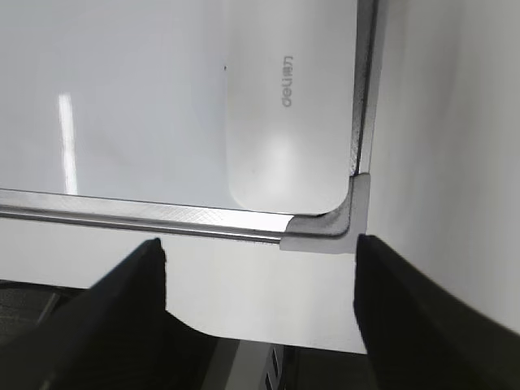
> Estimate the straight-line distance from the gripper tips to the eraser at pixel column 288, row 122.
3.5 in.
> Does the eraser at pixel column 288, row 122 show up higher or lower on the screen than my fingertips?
Higher.
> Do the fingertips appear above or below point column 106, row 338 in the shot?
Above.
